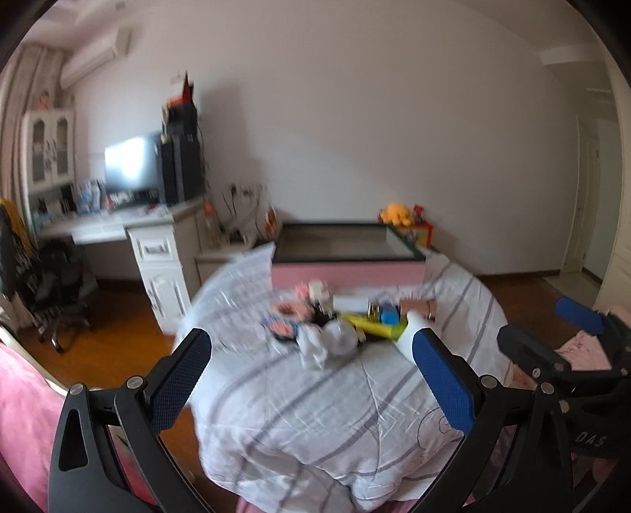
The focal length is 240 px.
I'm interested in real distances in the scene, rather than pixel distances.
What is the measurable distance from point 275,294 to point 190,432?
0.847m

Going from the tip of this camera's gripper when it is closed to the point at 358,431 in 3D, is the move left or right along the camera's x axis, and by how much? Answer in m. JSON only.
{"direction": "right", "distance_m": 0.046}

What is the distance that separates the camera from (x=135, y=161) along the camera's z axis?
1182 millimetres

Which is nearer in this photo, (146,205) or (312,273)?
(312,273)

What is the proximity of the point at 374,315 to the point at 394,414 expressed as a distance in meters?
0.131

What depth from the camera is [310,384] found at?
9.00 inches

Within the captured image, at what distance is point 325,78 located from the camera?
120.4 centimetres

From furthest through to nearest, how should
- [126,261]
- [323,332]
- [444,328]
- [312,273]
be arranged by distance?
[126,261]
[312,273]
[444,328]
[323,332]

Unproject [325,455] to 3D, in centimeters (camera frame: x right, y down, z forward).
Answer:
(1.6, 18.6, 17.6)

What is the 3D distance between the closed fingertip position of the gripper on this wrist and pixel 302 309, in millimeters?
170

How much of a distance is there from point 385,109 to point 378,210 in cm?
68.6

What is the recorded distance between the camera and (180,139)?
1024 mm

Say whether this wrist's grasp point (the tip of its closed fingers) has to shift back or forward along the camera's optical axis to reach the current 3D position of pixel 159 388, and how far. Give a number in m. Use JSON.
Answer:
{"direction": "back", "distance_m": 0.067}

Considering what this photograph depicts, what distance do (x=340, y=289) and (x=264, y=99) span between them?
1366 millimetres

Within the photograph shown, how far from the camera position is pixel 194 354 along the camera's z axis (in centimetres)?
8.9

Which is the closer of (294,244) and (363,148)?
(294,244)

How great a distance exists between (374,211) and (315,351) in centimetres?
142.3

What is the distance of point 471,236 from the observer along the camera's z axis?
162.9cm

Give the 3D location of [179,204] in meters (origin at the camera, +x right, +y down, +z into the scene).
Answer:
(-0.688, -0.293, 1.133)

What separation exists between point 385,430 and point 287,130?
1.503 meters

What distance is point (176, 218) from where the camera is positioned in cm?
100.6

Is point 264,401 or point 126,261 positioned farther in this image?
point 126,261

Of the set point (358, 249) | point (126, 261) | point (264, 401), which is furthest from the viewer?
point (126, 261)

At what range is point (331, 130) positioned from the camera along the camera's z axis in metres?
1.338

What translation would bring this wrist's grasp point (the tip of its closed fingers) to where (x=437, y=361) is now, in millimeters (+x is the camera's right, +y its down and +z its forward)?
(51, 6, -49)

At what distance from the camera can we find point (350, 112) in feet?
4.247

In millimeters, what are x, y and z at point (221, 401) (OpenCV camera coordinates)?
(-93, 150, 215)
